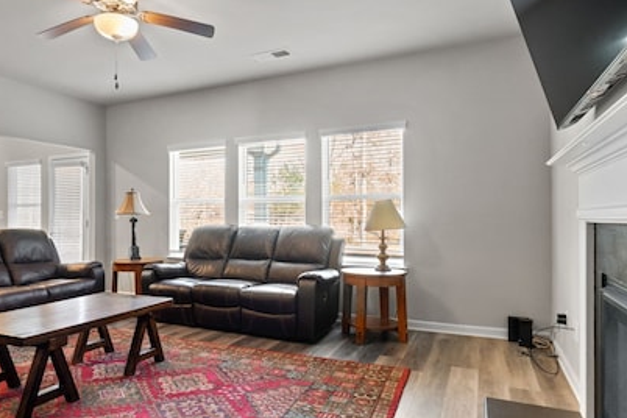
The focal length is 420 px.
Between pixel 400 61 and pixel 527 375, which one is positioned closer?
pixel 527 375

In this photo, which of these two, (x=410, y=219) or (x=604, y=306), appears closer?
(x=604, y=306)

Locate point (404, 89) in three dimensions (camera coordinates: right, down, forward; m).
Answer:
(0.88, -1.18, 4.30)

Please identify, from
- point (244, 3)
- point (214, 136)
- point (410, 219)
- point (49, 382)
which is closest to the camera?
point (49, 382)

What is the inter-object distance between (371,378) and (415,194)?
201cm

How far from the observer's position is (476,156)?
159 inches

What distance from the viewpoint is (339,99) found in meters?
4.55

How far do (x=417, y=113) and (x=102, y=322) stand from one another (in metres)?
3.34

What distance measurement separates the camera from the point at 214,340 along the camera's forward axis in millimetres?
3629

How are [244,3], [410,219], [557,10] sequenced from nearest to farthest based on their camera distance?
[557,10]
[244,3]
[410,219]

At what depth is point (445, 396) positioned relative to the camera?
257 cm

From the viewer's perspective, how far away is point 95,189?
5.75m

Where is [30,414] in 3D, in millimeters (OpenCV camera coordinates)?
(-1511, 1093, 2091)

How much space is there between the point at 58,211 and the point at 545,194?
20.5 ft

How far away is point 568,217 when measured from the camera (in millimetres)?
3034

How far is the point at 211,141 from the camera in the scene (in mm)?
5146

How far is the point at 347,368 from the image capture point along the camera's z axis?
117 inches

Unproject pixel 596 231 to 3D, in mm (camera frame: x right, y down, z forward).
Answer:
(1394, 117, 2220)

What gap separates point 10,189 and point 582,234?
7677mm

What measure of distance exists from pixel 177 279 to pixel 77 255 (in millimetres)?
2615

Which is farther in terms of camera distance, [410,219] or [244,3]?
[410,219]

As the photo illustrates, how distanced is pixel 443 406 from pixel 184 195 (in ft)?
13.3

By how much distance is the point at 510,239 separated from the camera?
3.92m
